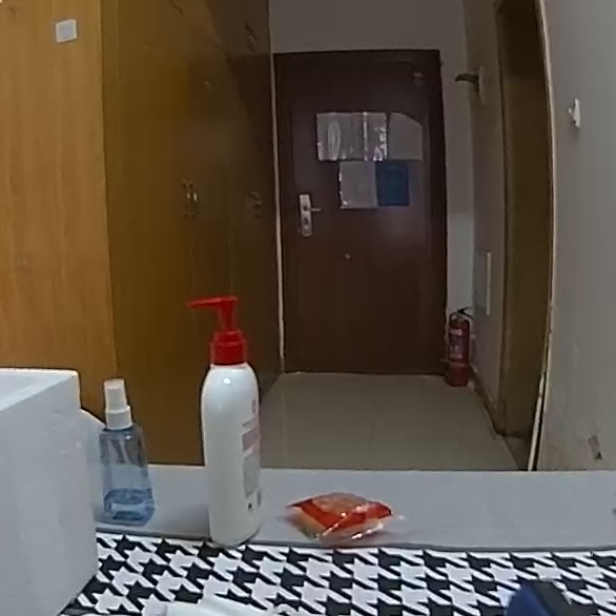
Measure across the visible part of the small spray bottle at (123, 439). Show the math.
Actual size ~ 13.3 cm
Edges: (118, 378), (130, 524)
Apparent size = sqrt((130 - 118)**2 + (524 - 378)**2) = 146 px
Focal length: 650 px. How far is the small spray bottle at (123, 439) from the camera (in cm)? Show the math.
Distance from the camera = focal length * actual size / apparent size = 650 * 13.3 / 146 = 59.2 cm
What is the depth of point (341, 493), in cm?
56.1
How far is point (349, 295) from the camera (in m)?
3.938
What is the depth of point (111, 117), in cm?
151.2
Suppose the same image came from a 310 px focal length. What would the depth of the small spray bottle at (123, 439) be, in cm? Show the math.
Distance from the camera = focal length * actual size / apparent size = 310 * 13.3 / 146 = 28.2 cm
